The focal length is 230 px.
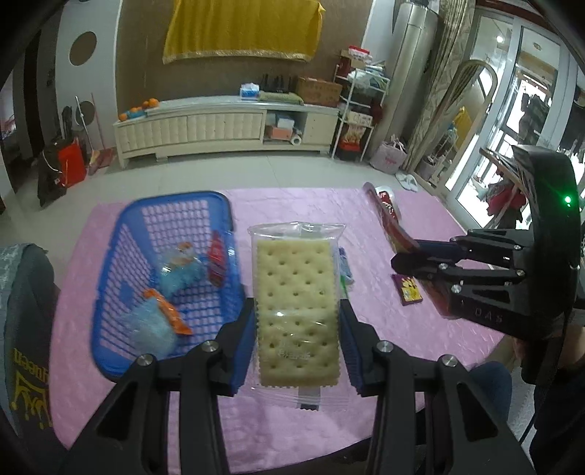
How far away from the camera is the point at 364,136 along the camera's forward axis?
5.422ft

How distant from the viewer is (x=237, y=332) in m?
0.085

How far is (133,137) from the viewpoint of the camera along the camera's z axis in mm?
1098

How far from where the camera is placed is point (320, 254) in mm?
119

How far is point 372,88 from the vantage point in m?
1.331

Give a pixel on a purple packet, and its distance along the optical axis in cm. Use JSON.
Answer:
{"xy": [407, 289], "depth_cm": 40.5}

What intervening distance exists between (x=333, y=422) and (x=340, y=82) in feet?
6.413

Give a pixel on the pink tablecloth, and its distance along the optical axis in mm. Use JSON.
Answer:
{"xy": [293, 204], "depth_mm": 528}

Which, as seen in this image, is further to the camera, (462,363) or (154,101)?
(154,101)

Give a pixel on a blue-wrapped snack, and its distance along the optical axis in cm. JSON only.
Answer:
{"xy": [346, 264], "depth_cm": 41.3}

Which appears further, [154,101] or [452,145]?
[452,145]

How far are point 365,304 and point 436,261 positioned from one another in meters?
0.245

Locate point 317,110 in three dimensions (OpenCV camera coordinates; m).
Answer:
(0.164, -0.969, 1.429)

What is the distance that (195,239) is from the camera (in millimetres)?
349

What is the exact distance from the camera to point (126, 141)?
1.091 metres

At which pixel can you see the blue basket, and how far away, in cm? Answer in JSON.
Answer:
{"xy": [121, 233], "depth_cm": 23.5}

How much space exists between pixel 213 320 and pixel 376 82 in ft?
5.893

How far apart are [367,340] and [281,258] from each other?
0.060m

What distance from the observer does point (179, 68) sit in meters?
1.093

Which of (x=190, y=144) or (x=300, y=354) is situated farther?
(x=190, y=144)

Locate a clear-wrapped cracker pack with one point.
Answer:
(295, 307)

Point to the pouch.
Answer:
(388,215)

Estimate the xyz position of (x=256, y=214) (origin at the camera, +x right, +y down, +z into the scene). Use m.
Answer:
(-0.083, -0.063, 0.482)
